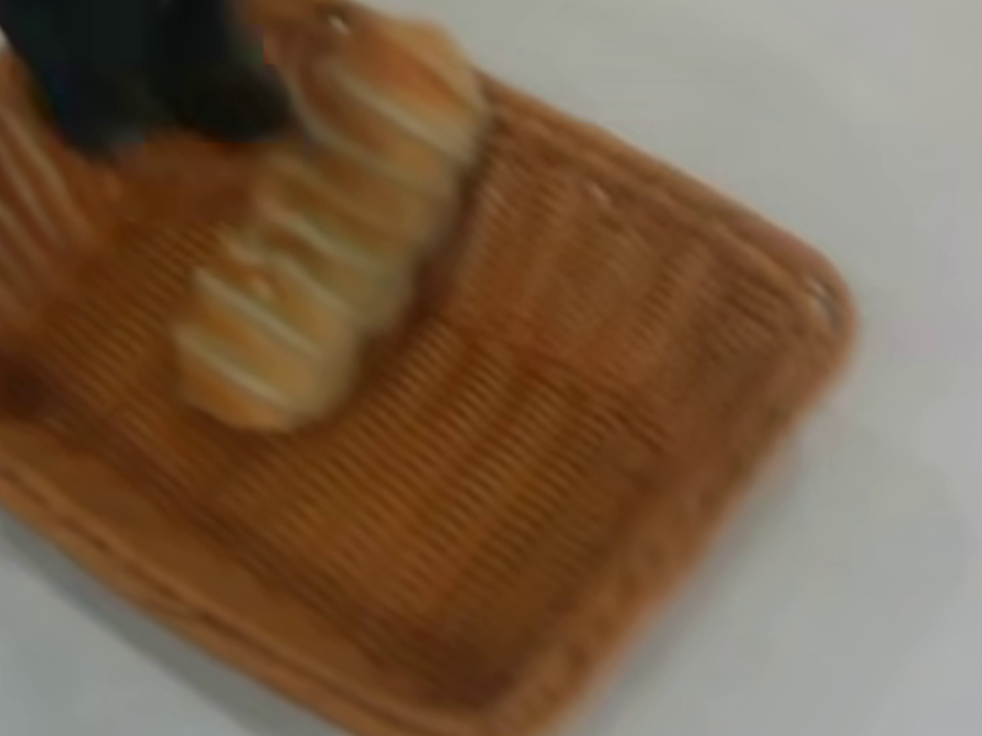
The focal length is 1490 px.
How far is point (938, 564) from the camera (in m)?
0.494
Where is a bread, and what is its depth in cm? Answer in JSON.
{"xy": [360, 193], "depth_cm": 48.9}
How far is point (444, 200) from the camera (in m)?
0.500
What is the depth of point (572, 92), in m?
0.577
